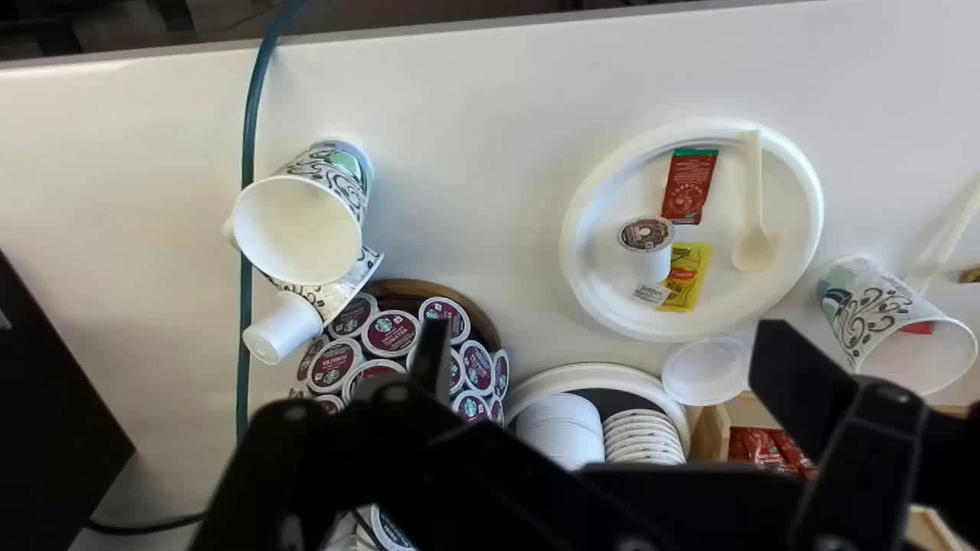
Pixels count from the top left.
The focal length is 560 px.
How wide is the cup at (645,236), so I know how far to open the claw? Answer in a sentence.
The physical width of the cup at (645,236) comes out to 4 centimeters.
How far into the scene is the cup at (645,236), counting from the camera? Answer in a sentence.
Measured from the camera, the cup at (645,236) is 48 centimeters away.
